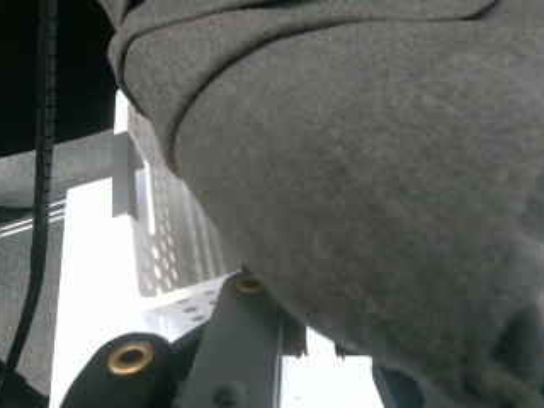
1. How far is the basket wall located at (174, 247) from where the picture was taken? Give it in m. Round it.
That's 0.28 m.
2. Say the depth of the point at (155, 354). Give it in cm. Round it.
Its depth is about 7 cm.
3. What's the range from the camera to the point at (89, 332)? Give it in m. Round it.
Its depth is about 0.27 m.
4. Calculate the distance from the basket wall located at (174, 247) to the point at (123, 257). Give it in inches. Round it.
That's roughly 3 in.
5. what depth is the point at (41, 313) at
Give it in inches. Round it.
41 in or so.
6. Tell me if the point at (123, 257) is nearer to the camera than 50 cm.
Yes
